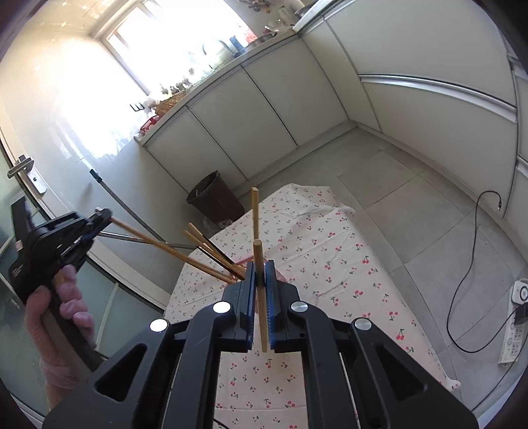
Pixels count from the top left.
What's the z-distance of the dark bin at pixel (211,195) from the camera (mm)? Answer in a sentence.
Along the camera's viewing axis, the dark bin at pixel (211,195) is 1094 millimeters out.
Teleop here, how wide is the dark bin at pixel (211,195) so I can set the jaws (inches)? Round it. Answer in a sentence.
The width across the dark bin at pixel (211,195) works out to 8 inches.
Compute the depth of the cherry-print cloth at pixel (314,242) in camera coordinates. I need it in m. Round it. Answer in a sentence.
From where the picture was taken, the cherry-print cloth at pixel (314,242) is about 0.43 meters away.
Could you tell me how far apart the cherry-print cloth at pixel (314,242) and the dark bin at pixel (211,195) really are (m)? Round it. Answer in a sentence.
Measured point to point, the cherry-print cloth at pixel (314,242) and the dark bin at pixel (211,195) are 0.78 meters apart.
